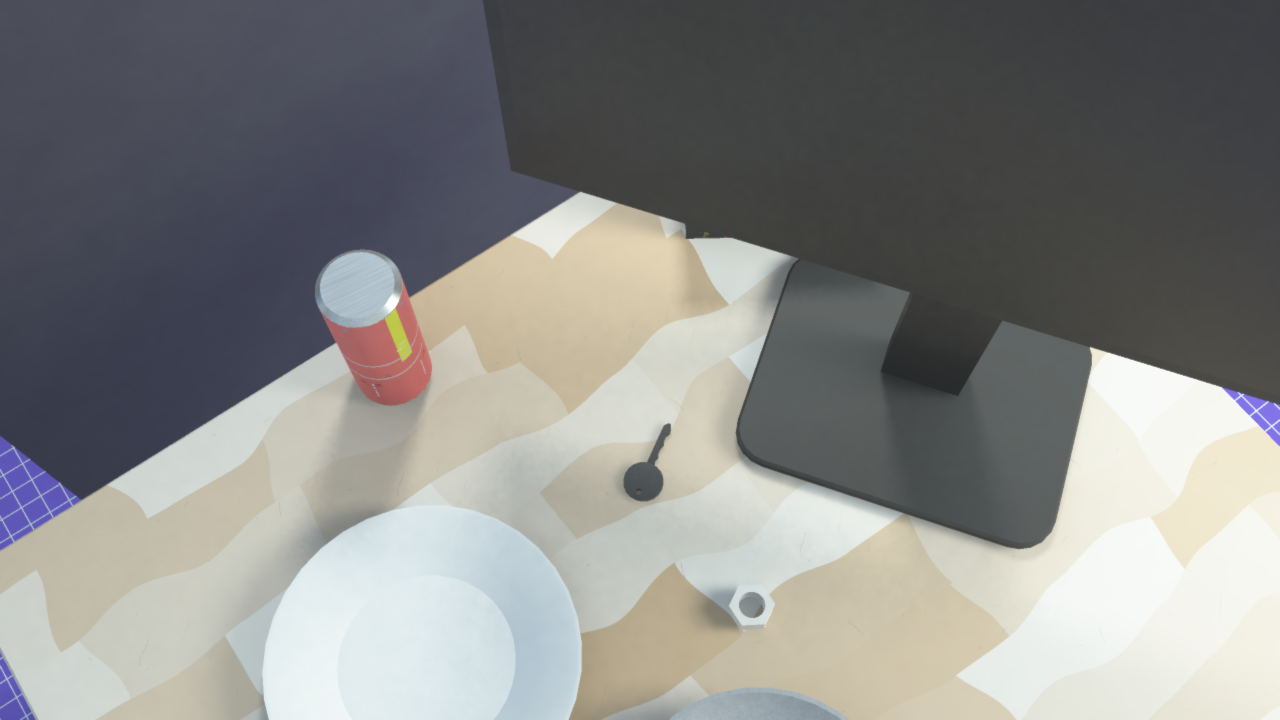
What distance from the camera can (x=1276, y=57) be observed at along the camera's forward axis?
517 millimetres

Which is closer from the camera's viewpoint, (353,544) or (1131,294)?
(1131,294)

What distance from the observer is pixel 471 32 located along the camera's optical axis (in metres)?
1.255

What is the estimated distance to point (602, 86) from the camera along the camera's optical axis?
0.694 meters

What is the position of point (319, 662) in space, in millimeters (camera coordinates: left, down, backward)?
(202, 191, -824)

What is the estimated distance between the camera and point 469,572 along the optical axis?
2.788 ft

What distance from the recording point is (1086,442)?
0.894 metres

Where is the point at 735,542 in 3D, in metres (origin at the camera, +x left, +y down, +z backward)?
(-0.063, 0.121, -0.865)

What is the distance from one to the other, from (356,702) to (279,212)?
618mm

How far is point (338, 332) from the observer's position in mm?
799

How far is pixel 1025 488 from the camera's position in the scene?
87.0 centimetres

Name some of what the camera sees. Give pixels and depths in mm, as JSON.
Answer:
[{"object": "monitor", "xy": [940, 199], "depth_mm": 680}, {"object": "can", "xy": [374, 326], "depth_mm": 789}]

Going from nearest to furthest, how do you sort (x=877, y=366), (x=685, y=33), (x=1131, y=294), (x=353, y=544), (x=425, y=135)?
(x=685, y=33), (x=1131, y=294), (x=353, y=544), (x=877, y=366), (x=425, y=135)

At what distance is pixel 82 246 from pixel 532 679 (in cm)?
61.4

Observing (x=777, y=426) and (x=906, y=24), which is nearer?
(x=906, y=24)

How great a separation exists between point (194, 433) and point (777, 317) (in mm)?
411

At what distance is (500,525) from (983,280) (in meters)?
0.341

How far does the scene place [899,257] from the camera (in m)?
0.744
